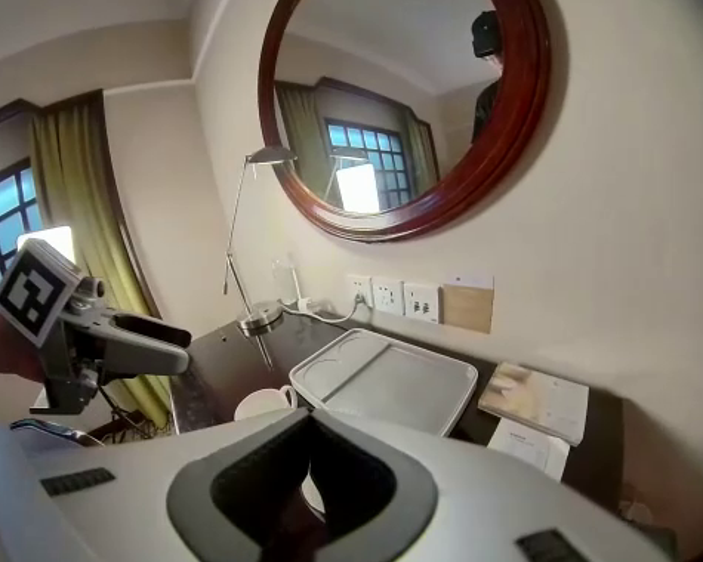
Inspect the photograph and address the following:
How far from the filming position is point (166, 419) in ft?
3.470

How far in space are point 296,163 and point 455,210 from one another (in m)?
0.497

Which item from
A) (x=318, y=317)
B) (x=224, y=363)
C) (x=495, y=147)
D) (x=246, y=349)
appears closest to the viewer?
(x=495, y=147)

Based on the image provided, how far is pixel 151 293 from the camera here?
38.13 inches

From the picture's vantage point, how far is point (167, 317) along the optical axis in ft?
3.413

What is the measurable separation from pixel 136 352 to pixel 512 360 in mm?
574

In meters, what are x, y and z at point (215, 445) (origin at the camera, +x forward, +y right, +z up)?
(0.059, -0.048, -0.061)

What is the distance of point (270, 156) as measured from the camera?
45.2 centimetres

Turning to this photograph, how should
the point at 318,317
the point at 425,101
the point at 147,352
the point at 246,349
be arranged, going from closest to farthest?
the point at 147,352
the point at 425,101
the point at 246,349
the point at 318,317

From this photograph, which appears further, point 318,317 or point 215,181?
point 215,181

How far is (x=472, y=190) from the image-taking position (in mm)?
343

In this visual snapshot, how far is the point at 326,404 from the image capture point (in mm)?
370

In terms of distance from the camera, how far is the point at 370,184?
1.610 ft

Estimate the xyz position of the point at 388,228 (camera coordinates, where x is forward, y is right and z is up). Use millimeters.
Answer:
(486, 82, 114)

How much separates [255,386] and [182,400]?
0.668 feet

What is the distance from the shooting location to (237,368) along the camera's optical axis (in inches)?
20.45

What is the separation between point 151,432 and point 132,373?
5.697ft

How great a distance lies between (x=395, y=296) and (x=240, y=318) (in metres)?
0.579

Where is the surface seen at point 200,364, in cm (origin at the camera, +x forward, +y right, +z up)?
(55.3, -45.5, -25.7)

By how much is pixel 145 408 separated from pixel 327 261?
63.11 inches

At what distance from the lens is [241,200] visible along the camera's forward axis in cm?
101.9

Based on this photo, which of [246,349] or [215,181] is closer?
[246,349]

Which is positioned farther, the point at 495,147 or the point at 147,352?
the point at 495,147
